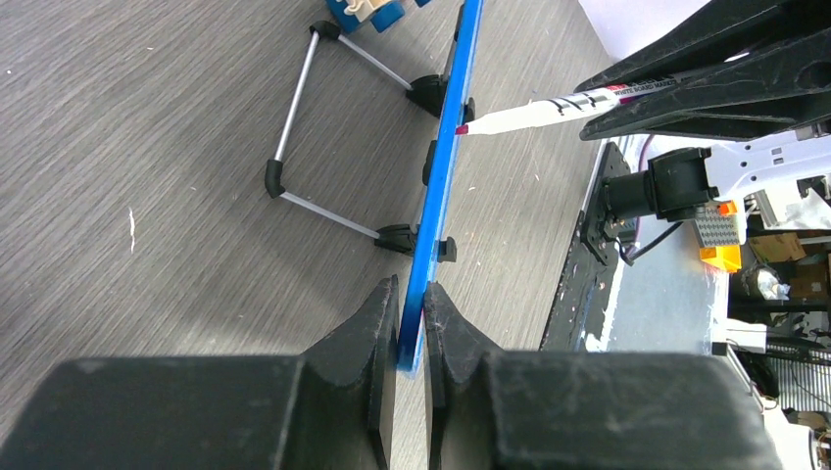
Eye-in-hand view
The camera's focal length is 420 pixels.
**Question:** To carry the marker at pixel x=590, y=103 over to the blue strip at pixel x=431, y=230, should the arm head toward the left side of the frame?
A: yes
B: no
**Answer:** A

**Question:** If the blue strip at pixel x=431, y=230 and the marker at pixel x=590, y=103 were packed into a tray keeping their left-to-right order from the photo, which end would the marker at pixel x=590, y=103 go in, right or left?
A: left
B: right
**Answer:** B

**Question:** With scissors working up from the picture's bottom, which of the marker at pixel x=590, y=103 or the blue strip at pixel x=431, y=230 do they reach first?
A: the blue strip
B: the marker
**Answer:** A

